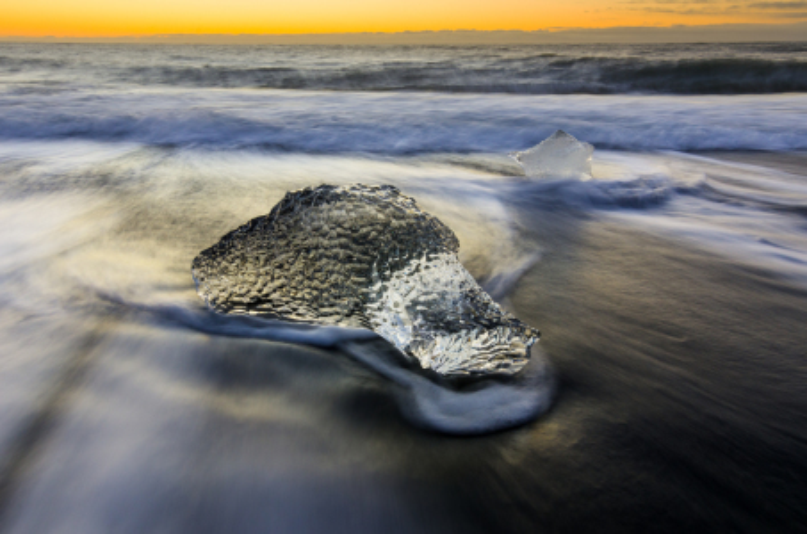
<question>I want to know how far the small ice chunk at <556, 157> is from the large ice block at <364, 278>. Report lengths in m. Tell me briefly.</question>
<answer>~2.39 m</answer>
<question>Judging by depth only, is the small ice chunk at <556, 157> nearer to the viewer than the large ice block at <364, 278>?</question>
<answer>No</answer>
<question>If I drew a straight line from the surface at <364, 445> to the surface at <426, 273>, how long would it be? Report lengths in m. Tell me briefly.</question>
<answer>The distance is about 0.48 m.</answer>
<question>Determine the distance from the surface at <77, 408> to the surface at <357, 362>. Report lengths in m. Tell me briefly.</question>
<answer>I get 0.75 m.</answer>
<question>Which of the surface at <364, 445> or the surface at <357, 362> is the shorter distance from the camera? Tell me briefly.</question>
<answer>The surface at <364, 445> is closest.</answer>
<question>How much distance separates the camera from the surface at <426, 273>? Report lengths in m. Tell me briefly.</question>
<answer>About 1.47 m.</answer>
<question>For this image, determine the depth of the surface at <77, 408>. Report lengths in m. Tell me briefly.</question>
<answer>The surface at <77, 408> sits about 1.42 m away.</answer>
